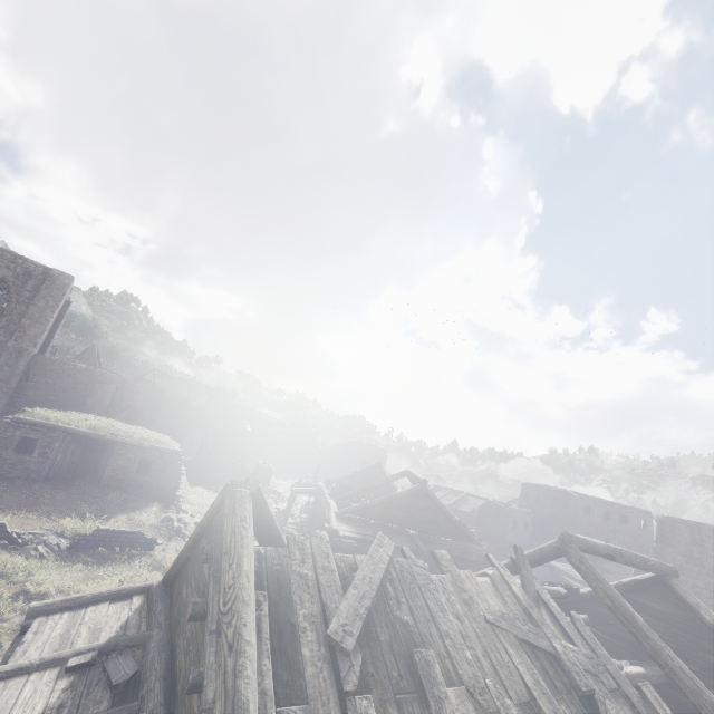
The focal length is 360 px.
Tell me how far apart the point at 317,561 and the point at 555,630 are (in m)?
4.97

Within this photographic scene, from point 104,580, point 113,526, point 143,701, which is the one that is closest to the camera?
point 143,701

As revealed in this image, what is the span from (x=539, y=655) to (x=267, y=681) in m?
4.89

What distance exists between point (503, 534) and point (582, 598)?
23.7m

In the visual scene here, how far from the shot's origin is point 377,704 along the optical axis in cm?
434

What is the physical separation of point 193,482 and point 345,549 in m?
19.1

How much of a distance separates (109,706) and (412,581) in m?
4.87

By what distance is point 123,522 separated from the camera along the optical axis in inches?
682

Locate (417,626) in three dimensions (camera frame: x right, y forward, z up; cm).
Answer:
(95, 555, -419)

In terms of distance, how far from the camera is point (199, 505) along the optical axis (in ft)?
72.8

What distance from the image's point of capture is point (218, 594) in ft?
14.9

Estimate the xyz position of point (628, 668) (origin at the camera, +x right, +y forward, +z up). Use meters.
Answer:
(7.56, 9.93, -8.67)

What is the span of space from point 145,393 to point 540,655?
30033mm

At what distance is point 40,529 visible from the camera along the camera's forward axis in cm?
1468

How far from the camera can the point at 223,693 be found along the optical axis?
3.61m

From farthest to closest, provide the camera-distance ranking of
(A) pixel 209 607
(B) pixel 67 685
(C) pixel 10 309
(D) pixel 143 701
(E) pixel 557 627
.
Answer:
(C) pixel 10 309 → (E) pixel 557 627 → (B) pixel 67 685 → (D) pixel 143 701 → (A) pixel 209 607

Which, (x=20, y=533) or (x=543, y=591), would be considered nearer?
(x=543, y=591)

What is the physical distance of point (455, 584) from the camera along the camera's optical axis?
6.72m

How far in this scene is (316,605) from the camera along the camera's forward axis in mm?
5074

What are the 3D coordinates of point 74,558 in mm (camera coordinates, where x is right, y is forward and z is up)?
(-10936, 13805, -7787)

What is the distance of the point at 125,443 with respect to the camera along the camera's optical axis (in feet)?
67.2

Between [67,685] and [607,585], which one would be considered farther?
[607,585]

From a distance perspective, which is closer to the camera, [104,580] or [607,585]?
[607,585]
